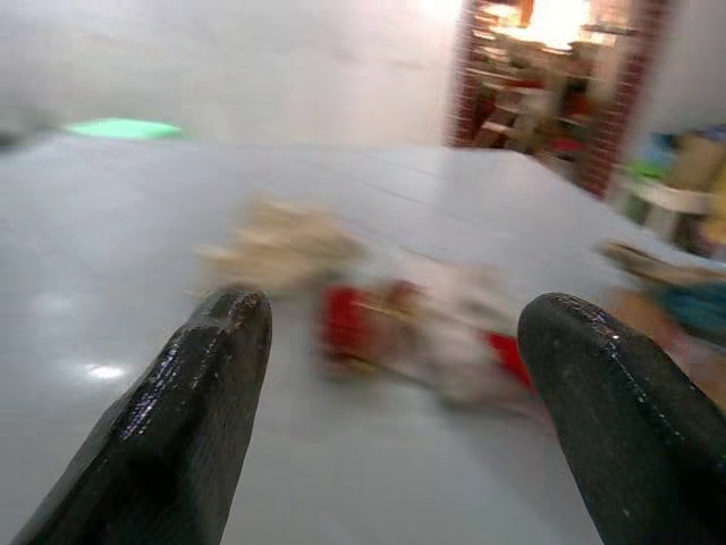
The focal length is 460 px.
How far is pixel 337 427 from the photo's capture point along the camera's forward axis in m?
0.233

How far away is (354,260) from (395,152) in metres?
0.565

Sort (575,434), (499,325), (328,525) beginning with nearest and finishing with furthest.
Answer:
(575,434), (328,525), (499,325)

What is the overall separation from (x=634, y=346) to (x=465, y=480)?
0.523 feet

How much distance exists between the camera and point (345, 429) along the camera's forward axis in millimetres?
232

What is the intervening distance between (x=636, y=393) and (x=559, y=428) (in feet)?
0.081

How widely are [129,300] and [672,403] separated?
336 mm

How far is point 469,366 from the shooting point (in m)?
0.270

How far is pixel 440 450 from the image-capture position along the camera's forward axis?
22.5cm

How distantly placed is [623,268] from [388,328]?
0.193 m

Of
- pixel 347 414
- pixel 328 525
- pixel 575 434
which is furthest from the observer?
pixel 347 414

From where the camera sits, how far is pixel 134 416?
0.061m

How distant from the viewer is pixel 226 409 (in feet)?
0.234

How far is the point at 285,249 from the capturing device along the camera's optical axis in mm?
319

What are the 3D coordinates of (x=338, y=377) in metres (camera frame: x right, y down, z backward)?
(-0.016, 0.059, -0.265)

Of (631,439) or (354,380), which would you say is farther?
(354,380)

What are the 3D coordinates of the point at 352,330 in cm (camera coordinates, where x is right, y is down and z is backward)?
(-0.9, 3.2, -26.4)

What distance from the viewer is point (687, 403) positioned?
0.064 metres

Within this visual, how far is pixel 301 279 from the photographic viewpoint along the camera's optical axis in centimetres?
32.2

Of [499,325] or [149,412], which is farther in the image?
[499,325]

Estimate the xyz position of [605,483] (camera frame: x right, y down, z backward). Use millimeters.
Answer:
(37, 33, -73)

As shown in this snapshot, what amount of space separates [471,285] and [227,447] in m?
0.309

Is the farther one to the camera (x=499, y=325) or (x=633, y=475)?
(x=499, y=325)
